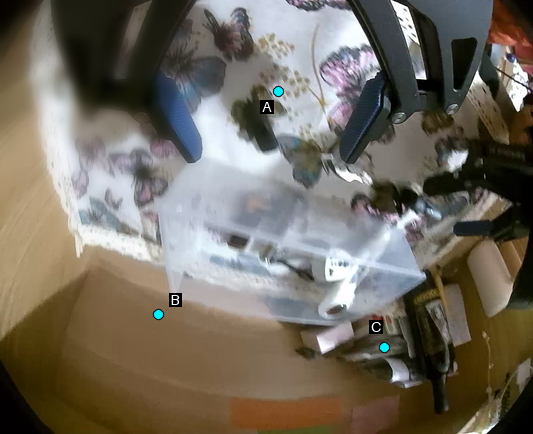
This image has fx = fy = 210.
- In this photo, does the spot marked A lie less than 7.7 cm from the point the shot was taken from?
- Nope
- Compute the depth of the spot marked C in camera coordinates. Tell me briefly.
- Somewhere near 24.8 cm.
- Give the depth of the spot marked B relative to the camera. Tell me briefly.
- Approximately 28.6 cm.
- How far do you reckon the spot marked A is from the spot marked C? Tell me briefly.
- Roughly 37.9 cm.
